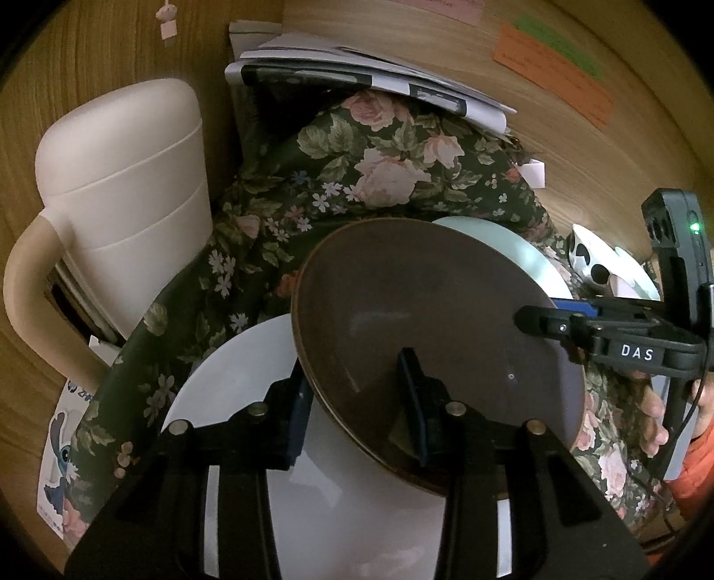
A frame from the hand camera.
- Could you estimate how far the surface at column 355, row 61 is from the camera? (Unit: meters) Roughly is fine.
- 0.13 metres.
- Could you estimate how far the brown plate @ column 428, row 321 is from the camera? (Unit: meters) Roughly is fine.
- 0.16 metres.
- Could you estimate how far the pale green plate @ column 504, row 241 is from the camera? (Unit: meters) Roughly is fine.
- 0.26 metres.
- Could you estimate how far the white plate @ column 250, row 370 is from the camera? (Unit: meters) Roughly is fine.
- 0.12 metres.
- Could you estimate how far the surface at column 319, row 146 is from the camera? (Unit: meters) Roughly is fine.
- 0.18 metres.
- Could you estimate how far the surface at column 143, row 280 is from the camera? (Unit: meters) Roughly is fine.
- 0.09 metres.
